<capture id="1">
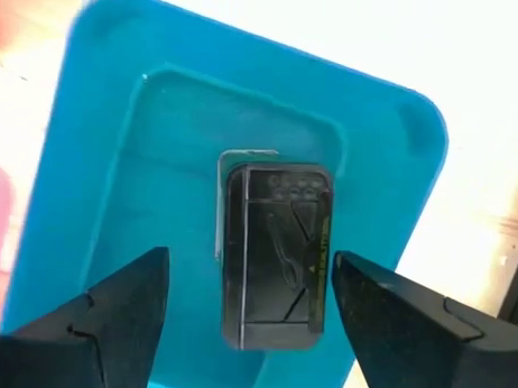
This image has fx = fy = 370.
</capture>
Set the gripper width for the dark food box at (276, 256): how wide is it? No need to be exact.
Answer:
3 centimeters
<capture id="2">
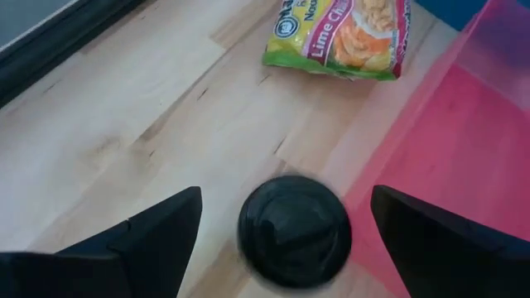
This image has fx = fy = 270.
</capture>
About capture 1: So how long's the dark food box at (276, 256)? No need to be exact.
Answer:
6 centimeters
